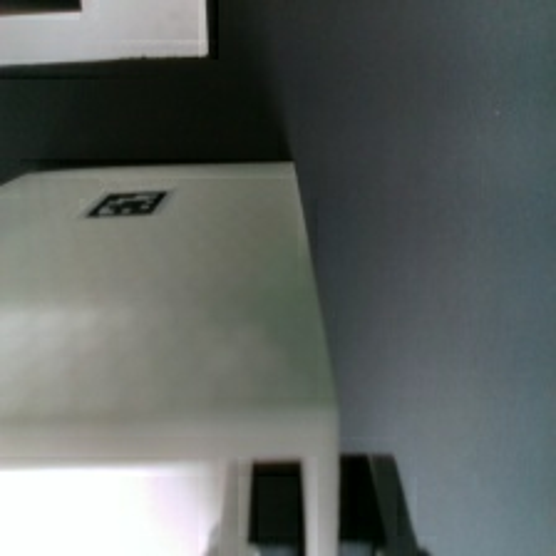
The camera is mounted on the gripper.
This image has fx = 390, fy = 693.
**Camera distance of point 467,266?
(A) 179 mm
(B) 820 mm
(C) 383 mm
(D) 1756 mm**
A

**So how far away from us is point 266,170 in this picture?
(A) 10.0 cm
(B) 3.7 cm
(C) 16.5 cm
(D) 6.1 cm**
C

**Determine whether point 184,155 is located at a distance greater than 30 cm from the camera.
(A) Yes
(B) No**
B

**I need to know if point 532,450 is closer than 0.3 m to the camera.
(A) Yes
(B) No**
A

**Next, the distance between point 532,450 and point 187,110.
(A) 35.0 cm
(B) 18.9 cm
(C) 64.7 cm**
B

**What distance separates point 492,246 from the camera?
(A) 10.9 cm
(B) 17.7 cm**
B

